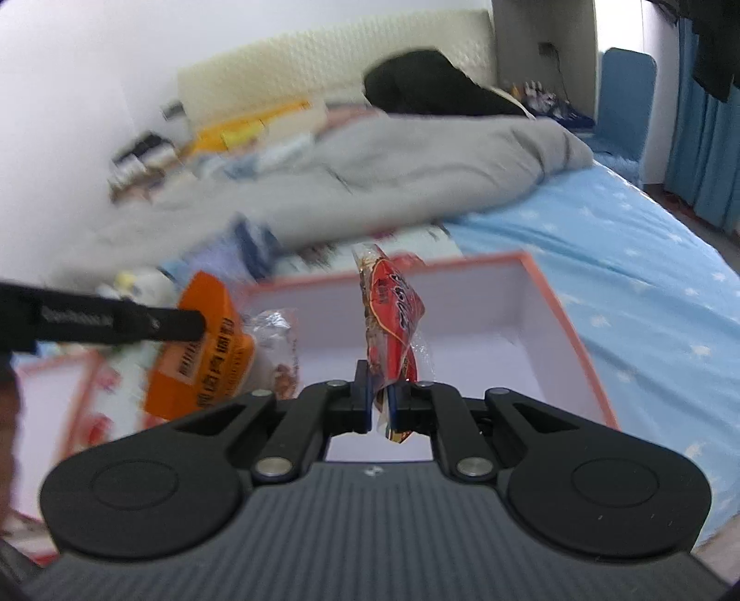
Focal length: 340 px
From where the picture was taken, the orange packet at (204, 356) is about 18cm away.
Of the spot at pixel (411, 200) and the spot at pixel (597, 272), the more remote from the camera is the spot at pixel (411, 200).
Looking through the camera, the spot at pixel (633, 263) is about 46cm away.
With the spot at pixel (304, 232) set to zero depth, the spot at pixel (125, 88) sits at 89cm.
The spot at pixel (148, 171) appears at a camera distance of 150cm.
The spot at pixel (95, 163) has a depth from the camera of 135cm.
